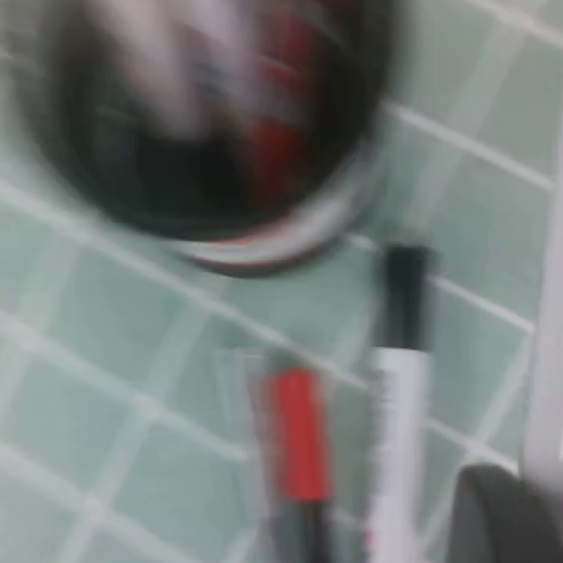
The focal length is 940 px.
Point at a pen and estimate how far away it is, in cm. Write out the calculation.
Location: (400, 361)
Edges: (372, 482), (420, 484)
Size in pixels = √((420 − 372)² + (484 − 482)²) = 48 px
Physical size ≈ 1.5 cm
Distance = focal length × physical size / size in pixels = 940 × 1.5 / 48 = 29.4 cm
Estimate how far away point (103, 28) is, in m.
0.21
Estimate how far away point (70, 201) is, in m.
0.31
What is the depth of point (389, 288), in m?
0.28
